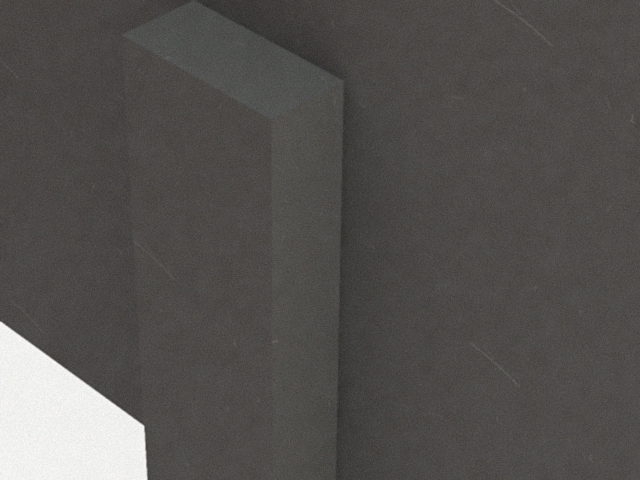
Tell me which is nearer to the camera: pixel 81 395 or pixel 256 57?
pixel 256 57

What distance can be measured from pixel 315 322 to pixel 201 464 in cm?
7.0

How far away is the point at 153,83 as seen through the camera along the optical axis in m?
0.52

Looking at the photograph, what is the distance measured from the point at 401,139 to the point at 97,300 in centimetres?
17.5

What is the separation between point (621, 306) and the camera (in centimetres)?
46.6

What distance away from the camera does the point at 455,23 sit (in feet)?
1.53

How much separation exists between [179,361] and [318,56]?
0.353 feet

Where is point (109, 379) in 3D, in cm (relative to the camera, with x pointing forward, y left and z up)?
(65.8, 6.8, -4.5)

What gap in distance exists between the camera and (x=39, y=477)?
791 millimetres

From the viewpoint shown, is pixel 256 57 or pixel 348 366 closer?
pixel 256 57

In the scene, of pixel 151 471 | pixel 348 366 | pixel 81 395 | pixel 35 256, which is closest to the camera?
pixel 348 366

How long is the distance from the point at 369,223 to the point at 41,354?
35.7 cm

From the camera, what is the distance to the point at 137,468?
0.80 m

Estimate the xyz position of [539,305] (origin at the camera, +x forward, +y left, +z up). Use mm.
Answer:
(487, -53, -16)

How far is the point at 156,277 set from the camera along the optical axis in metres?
0.56

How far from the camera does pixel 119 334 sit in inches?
25.24

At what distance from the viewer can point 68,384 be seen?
835 millimetres

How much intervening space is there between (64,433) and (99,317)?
177 millimetres

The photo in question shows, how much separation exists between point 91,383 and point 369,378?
147 mm

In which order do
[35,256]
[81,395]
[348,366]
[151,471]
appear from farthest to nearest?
[81,395] > [35,256] > [151,471] > [348,366]

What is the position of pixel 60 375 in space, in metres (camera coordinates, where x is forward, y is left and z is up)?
(0.839, 0.107, -0.056)

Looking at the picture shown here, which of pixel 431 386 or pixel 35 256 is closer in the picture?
pixel 431 386

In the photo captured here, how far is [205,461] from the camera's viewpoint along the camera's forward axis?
0.58m
